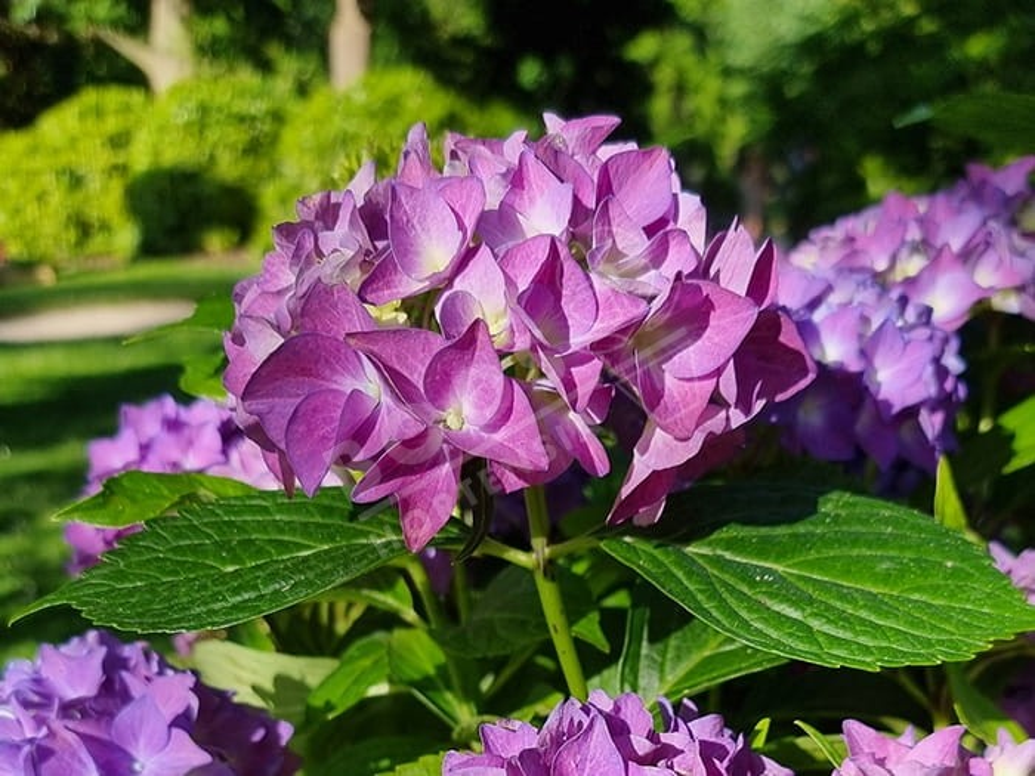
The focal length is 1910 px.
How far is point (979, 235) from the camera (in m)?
0.660
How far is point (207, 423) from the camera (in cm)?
63.2
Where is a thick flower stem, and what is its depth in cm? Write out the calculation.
Location: (552, 593)
Endpoints: (528, 488), (580, 699)
Size in the image = sqrt((580 - 528)^2 + (699 - 488)^2) = 217 px
True size ≈ 5.5 cm
Distance = focal length * true size / size in the image = 1910 * 5.5 / 217 = 48.4 cm
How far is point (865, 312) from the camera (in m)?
0.603
